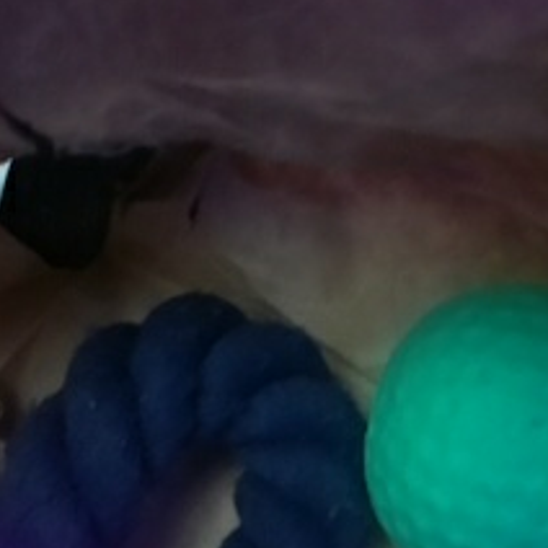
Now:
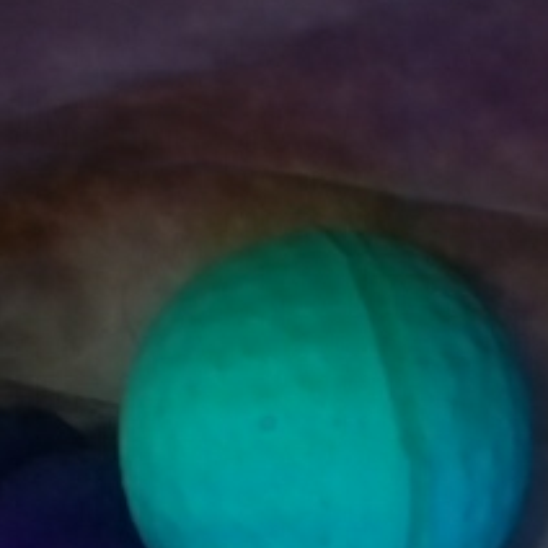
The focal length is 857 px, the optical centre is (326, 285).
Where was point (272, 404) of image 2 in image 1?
[538, 409]
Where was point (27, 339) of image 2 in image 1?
[290, 274]
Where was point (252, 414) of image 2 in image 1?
[519, 410]
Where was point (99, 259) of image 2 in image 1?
[373, 237]
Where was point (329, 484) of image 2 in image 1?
out of view
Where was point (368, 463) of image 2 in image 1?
out of view
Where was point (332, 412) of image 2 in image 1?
out of view
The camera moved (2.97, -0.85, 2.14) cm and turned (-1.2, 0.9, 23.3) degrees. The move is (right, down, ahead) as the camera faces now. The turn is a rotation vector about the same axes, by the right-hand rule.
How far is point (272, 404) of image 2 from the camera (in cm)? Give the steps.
Match in image 1: (538, 409)
Lens distortion: small
Corrected for the turn = (538, 409) rotated by (1.2, -0.9, -23.3) degrees = (552, 300)
Shift in x = 552 - 272 = 280 px
Pixels from centre = 552 - 326 = 226 px
Depth = (focal length * move right - pixels from centre * move ahead) / shift = (857 * 2.97 - 226 * 2.14) / 280 = (2545.29 - 483.64) / 280 = 2061.65 / 280 = 7.4 cm
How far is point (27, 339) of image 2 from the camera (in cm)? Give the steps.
Match in image 1: (290, 274)
Lens distortion: small
Corrected for the turn = (290, 274) rotated by (1.2, -0.9, -23.3) degrees = (272, 274)
Shift in x = 272 - 27 = 245 px
Pixels from centre = 272 - 326 = -54 px
Depth = (focal length * move right - pixels from centre * move ahead) / shift = (857 * 2.97 - (-54) * 2.14) / 245 = (2545.29 - (-115.56)) / 245 = 2660.85 / 245 = 10.9 cm
